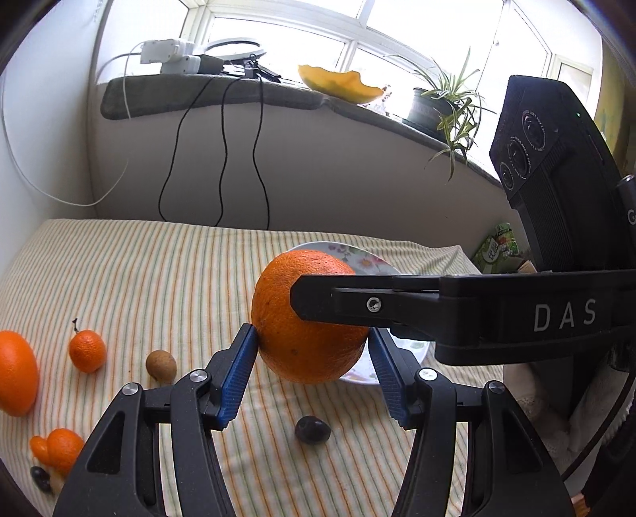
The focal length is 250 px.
Checking: how far is the point at <300, 311> from my camera right now?
96 mm.

What depth does the camera see the point at <384, 296> at?
70 mm.

Estimate how far from the lens the point at <439, 112> is.
414 mm.

The point at <267, 144> is it farther from camera than the point at <275, 316>? (yes/no)
Yes.

Which one is closer to the lens, the point at <480, 217> or the point at <156, 412>, in this image?
The point at <156, 412>.

